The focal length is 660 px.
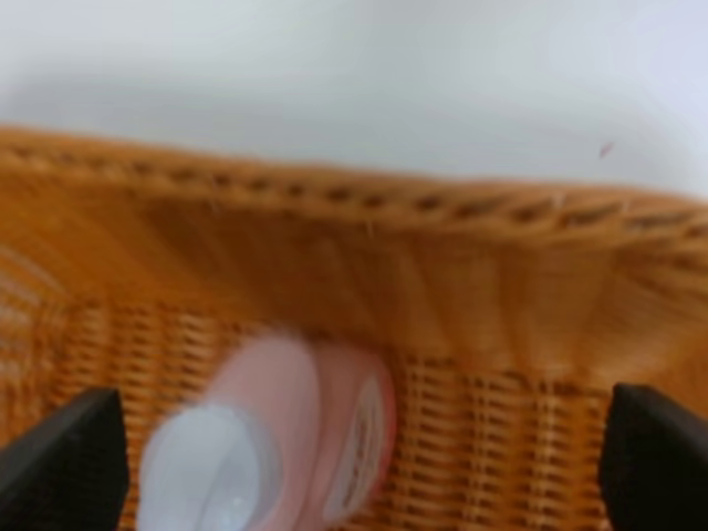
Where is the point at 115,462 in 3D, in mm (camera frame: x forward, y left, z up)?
(113, 40, -33)

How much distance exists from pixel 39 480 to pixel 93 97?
0.26 metres

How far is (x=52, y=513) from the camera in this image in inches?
3.61

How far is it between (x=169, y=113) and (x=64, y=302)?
96 millimetres

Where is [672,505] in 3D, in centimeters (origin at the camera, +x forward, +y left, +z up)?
(10.0, -4.8, -3.5)

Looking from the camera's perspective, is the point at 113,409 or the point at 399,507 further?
the point at 399,507

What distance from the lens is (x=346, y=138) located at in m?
0.28

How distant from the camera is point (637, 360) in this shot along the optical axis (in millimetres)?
231

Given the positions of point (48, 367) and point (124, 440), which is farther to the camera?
point (48, 367)

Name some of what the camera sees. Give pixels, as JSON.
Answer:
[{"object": "bottle", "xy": [300, 443]}]

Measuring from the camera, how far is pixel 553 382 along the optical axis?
0.25 m

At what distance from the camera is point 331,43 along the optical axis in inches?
11.59

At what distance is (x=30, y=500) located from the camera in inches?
3.38

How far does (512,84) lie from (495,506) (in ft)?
0.54

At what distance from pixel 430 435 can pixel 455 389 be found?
20 millimetres

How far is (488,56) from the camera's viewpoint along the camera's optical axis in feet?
0.91

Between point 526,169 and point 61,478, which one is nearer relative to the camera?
point 61,478

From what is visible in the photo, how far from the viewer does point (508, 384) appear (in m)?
0.25
